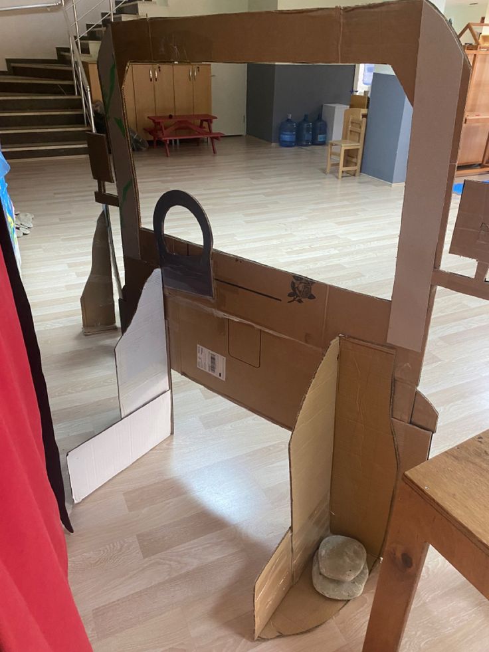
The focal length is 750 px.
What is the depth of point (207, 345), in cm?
241.7
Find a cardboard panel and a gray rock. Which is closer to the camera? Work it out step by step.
Cardboard panel: at (428, 178), depth ≈ 169.1 cm
Gray rock: at (337, 585), depth ≈ 215.4 cm
Depths: 169.1 < 215.4
Closer: cardboard panel
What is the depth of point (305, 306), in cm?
203.8
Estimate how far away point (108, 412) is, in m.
2.928
